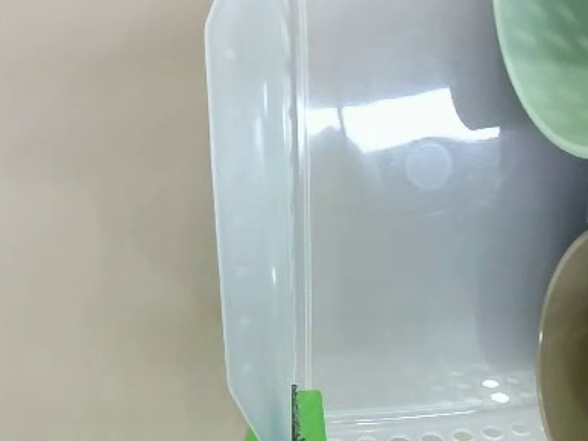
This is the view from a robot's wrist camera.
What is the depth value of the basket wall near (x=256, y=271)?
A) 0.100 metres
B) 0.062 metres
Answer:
A
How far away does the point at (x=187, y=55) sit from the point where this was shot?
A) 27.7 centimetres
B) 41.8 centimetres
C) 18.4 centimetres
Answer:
C
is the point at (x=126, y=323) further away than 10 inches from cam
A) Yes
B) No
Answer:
B
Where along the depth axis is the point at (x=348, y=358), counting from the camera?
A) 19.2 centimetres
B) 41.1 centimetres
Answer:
A
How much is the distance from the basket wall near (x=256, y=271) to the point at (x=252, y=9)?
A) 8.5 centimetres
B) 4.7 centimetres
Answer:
B
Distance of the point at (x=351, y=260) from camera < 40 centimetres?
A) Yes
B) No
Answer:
A
